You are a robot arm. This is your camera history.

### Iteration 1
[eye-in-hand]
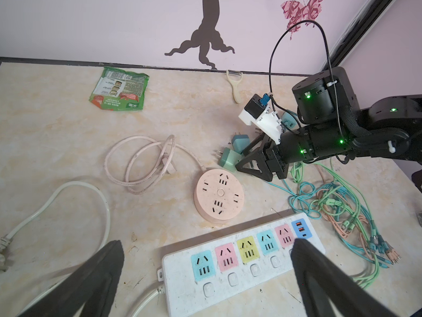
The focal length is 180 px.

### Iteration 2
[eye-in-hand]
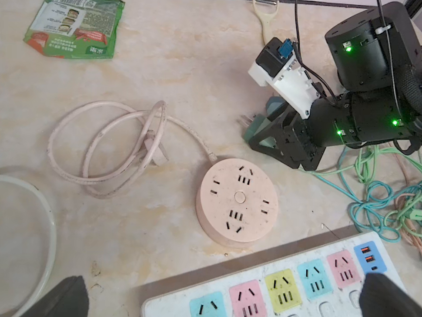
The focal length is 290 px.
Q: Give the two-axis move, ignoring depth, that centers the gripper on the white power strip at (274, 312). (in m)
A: 0.057 to the right, 0.207 down
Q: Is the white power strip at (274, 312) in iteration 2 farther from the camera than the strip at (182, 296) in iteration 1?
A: yes
